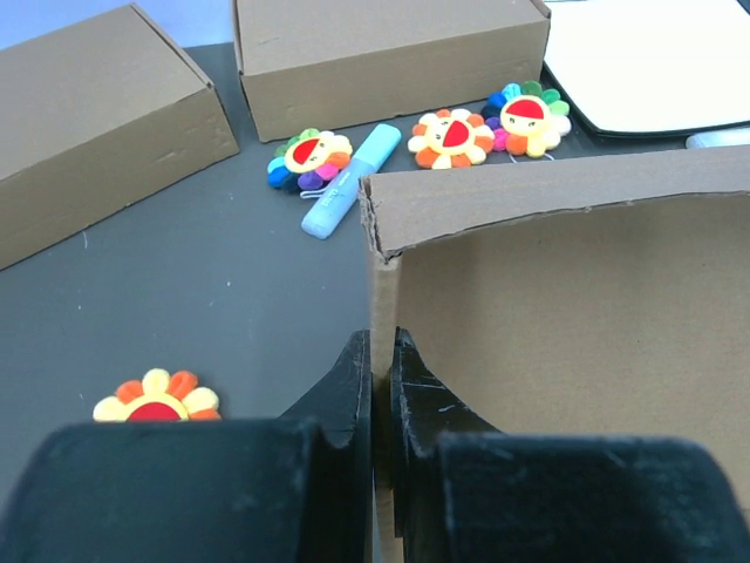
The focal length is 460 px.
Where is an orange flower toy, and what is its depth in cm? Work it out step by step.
Pixel: (162, 398)
Edge pixels: (115, 395), (216, 395)
Span in pixels = 216 − 115 = 101 px
True span ≈ 5.5 cm
Distance = focal length × true span / span in pixels = 460 × 5.5 / 101 = 25.0 cm
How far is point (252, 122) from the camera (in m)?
0.417
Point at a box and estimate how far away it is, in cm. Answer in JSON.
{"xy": [110, 114], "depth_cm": 33.6}
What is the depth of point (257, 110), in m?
0.375
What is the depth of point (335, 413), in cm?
8.2
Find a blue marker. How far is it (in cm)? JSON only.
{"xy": [336, 199], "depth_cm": 33.8}
